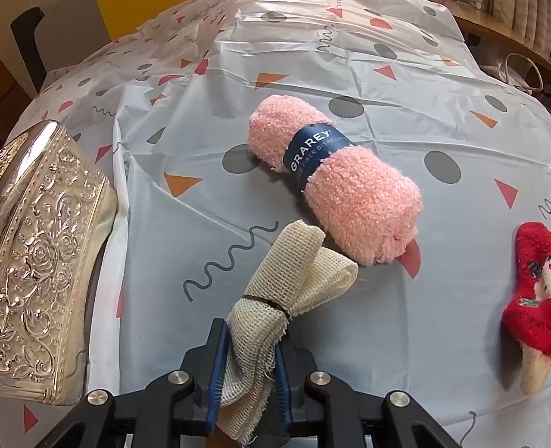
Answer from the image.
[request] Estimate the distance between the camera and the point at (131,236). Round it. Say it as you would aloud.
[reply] seventeen centimetres
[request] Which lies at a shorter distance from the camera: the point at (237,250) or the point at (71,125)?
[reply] the point at (237,250)
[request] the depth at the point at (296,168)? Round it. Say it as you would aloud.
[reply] fifteen centimetres
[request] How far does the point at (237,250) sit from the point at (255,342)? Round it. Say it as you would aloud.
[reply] seven centimetres
